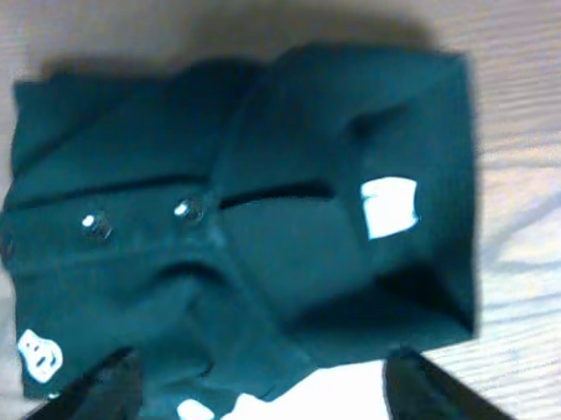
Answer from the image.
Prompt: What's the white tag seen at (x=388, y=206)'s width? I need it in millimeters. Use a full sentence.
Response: The white tag seen at (x=388, y=206) has a width of 27 millimeters.

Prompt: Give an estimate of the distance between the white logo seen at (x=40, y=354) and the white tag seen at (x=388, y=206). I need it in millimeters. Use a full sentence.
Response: The distance separating the white logo seen at (x=40, y=354) and the white tag seen at (x=388, y=206) is roughly 190 millimeters.

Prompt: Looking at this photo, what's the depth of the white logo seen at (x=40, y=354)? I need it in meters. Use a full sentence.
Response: The distance between the lens and the white logo seen at (x=40, y=354) is 0.190 meters.

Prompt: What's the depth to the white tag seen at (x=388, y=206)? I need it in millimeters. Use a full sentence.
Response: From where the picture was taken, the white tag seen at (x=388, y=206) is about 217 millimeters away.

